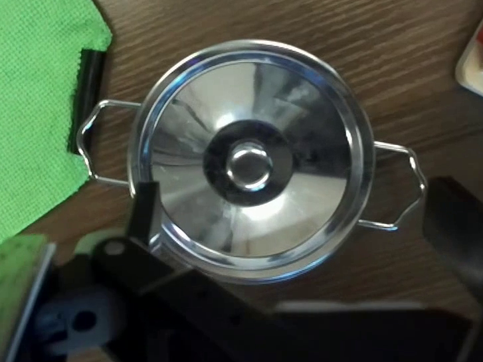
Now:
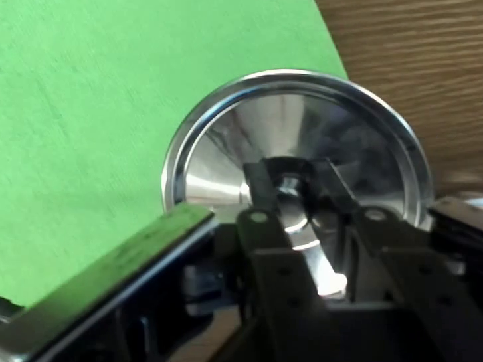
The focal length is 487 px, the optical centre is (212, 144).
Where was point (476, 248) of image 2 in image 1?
on the gripper
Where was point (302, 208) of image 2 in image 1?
moved
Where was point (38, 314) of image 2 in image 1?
on the gripper
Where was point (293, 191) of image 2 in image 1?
moved
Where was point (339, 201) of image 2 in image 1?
on the gripper
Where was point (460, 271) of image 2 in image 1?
on the gripper
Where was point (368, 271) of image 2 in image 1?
on the gripper
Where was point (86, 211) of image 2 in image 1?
out of view
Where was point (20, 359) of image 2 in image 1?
on the gripper
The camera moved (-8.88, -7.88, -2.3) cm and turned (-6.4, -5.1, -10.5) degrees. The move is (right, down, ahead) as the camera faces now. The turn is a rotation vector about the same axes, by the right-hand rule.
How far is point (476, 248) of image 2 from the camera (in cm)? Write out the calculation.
Match in image 1: it moves with the camera, so can't triangulate
Depth by eye ≈ 11.3 cm
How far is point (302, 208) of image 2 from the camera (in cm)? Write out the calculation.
Match in image 1: it moved, so can't triangulate
Depth by eye ≈ 16.9 cm
